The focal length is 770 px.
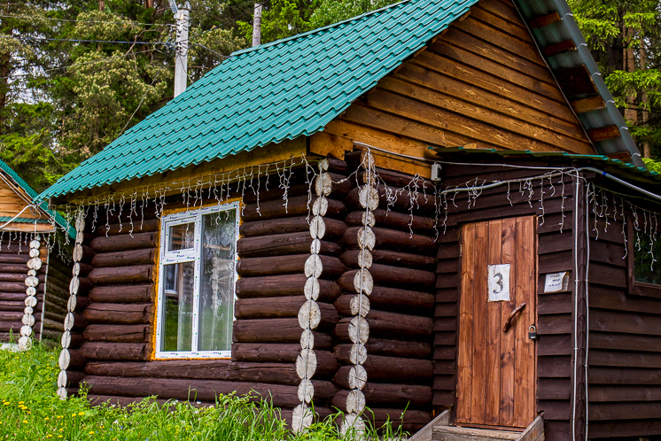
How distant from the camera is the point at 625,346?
8.30 m

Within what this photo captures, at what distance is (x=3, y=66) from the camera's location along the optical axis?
3041 cm

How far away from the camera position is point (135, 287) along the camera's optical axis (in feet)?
35.8

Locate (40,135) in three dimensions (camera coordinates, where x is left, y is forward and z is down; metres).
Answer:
(9.64, 26.44, -2.84)

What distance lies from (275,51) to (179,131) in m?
2.46

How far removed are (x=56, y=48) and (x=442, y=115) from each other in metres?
25.7

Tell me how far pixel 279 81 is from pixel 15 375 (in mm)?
6811

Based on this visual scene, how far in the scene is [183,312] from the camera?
1030 cm

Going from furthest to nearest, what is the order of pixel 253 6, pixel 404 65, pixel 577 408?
pixel 253 6 > pixel 404 65 > pixel 577 408

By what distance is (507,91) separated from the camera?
10555mm

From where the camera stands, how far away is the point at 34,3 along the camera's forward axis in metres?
32.3

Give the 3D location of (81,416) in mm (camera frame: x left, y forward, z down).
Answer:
(2987, 9384, 2359)

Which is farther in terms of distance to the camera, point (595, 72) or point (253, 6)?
point (253, 6)

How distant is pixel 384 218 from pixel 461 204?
1004mm

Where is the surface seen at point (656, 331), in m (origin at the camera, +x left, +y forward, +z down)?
(-3.82, 8.79, 1.30)

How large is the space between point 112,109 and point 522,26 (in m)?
18.6

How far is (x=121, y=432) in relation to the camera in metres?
8.48

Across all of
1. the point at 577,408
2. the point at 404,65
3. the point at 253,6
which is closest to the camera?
the point at 577,408

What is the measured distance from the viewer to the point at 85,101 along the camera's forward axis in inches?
1024

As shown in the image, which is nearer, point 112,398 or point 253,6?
point 112,398

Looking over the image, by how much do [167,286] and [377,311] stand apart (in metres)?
3.33

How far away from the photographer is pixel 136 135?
12139 millimetres

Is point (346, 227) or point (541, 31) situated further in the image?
point (541, 31)
